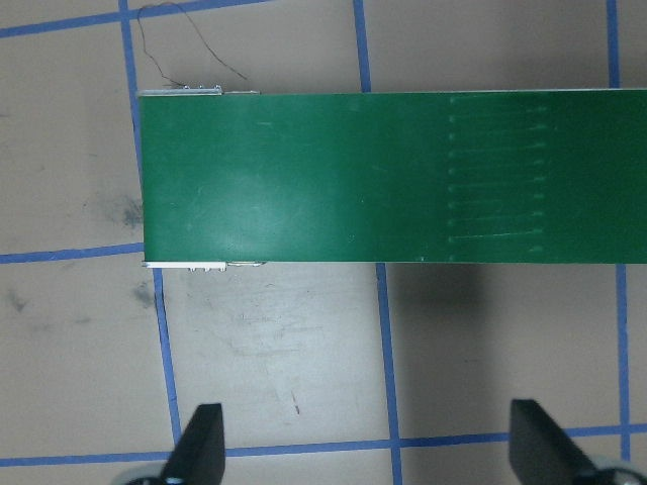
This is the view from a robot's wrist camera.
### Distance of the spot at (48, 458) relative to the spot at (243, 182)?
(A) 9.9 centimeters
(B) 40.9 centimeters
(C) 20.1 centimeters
(B)

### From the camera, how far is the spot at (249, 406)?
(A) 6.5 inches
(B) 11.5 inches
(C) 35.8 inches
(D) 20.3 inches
(D)

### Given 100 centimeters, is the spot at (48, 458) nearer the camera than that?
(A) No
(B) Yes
(B)

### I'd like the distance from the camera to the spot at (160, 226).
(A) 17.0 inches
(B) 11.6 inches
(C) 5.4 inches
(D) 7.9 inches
(A)

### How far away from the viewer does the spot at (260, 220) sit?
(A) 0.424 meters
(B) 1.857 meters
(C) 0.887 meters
(A)

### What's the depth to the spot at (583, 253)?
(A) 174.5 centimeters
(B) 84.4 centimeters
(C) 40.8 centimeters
(C)

